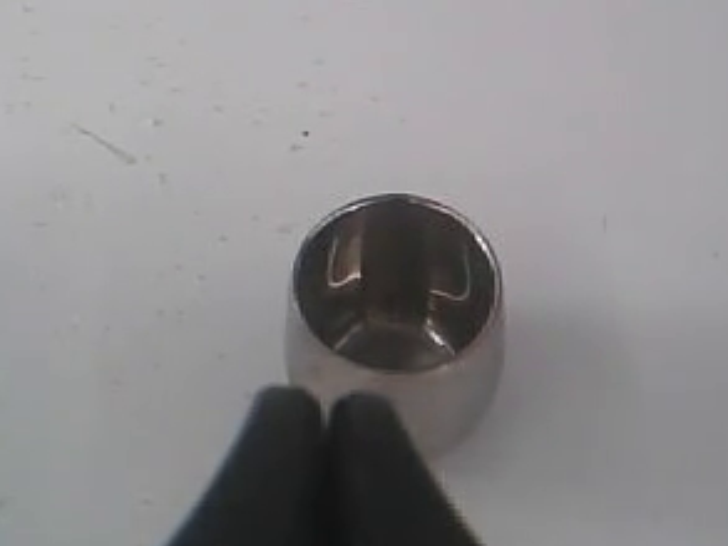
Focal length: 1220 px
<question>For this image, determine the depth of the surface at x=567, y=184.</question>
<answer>50.1 cm</answer>
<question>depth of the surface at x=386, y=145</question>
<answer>51.4 cm</answer>
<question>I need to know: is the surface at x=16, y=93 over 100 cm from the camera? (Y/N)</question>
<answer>N</answer>
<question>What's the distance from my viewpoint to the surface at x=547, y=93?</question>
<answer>52.9 cm</answer>
